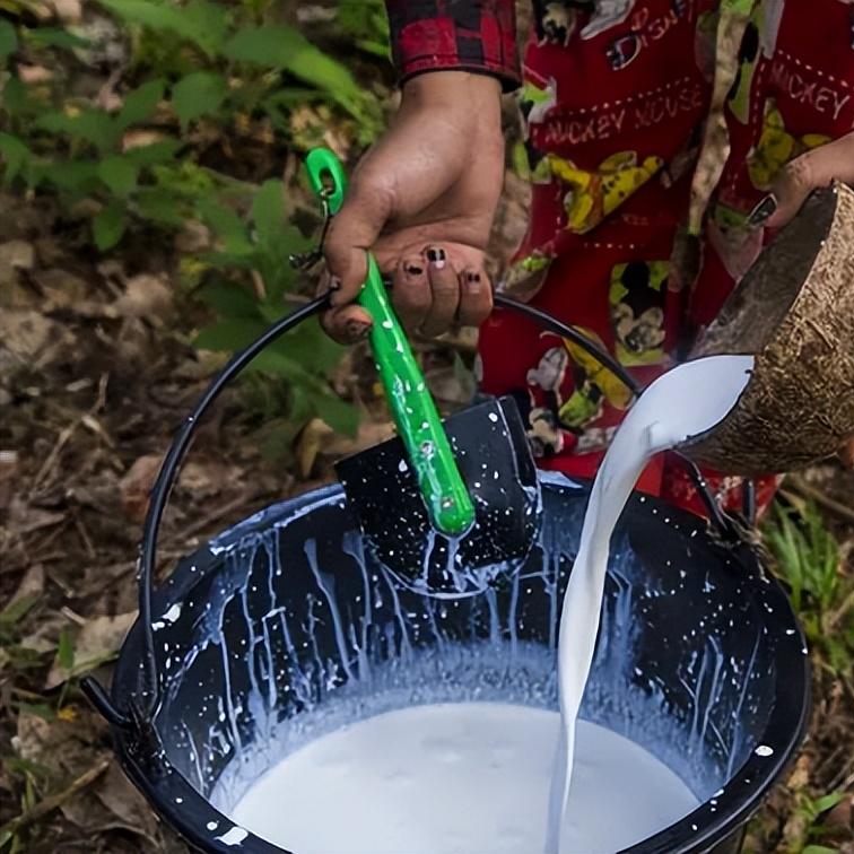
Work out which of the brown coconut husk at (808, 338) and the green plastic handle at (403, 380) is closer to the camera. the brown coconut husk
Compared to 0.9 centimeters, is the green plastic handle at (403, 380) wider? yes
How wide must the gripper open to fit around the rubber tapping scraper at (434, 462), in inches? approx. 3.8 inches
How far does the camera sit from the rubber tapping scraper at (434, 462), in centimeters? approx. 114.1 centimeters
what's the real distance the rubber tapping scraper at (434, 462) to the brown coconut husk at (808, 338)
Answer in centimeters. approx. 25.3 centimeters
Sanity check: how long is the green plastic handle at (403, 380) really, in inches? approx. 8.0 inches
